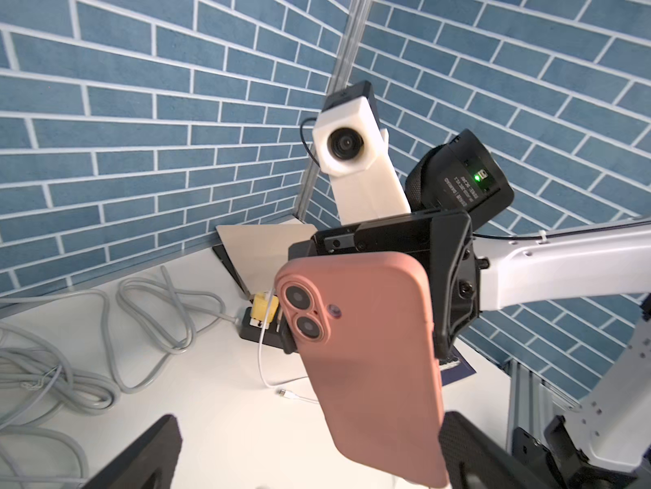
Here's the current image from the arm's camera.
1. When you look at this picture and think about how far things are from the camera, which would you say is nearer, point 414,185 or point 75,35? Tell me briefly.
Point 414,185 is in front.
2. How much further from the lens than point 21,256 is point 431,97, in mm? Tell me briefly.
Estimated 294 mm.
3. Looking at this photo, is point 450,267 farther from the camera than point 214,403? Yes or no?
No.
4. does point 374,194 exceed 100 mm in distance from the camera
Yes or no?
Yes.
